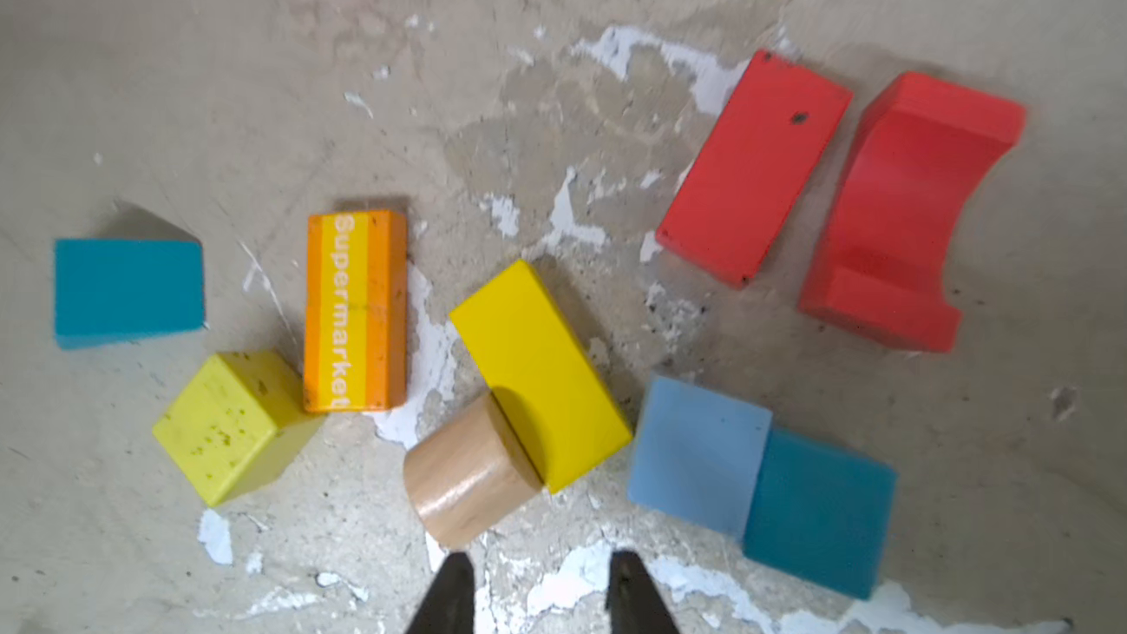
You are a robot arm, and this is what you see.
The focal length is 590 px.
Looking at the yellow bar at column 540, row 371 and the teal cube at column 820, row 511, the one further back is the yellow bar.
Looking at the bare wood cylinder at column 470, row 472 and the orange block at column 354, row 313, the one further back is the orange block.
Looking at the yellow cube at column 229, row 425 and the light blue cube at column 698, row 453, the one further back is the yellow cube.
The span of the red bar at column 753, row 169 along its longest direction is 61 millimeters.
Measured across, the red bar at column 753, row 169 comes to 29 millimeters.
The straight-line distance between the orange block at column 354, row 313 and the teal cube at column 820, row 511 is 137 millimeters.
